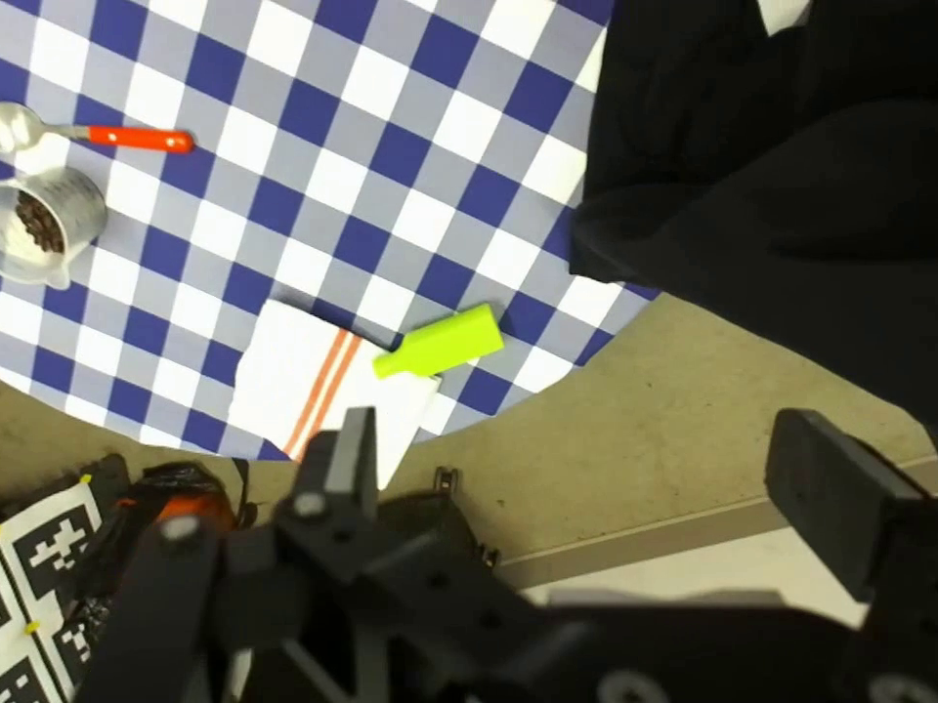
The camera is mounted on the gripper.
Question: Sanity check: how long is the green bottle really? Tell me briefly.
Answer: Probably 120 millimetres.

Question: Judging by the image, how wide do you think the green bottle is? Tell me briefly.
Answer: 43 millimetres

